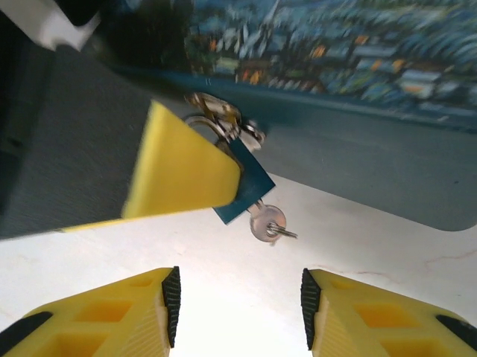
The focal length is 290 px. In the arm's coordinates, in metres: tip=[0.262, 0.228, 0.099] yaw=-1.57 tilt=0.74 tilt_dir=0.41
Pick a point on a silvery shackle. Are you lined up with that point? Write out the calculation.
Silvery shackle: at (205, 120)
Going straight down, the gripper lands at: (290, 263)
Error right in the image ≈ -0.014 m
Error up in the image ≈ 0.057 m
Image right, in the arm's axes = (cos(yaw), sin(yaw)) = (cos(-1.57), sin(-1.57)) = (0.001, -1.000)
Image up, in the arm's axes = (-sin(yaw), cos(yaw)) = (1.000, 0.001)
Move = error right × image right + error up × image up = -0.014 × (0.001, -1.000) + 0.057 × (1.000, 0.001) = (0.057, 0.014) m
Target = tip + move = (0.262, 0.228) + (0.057, 0.014) = (0.319, 0.242) m
Length of the move = √(0.057² + 0.014²) = 0.059 m
Lined up (within 0.02 m)? 0.059 ≥ 0.02, so no
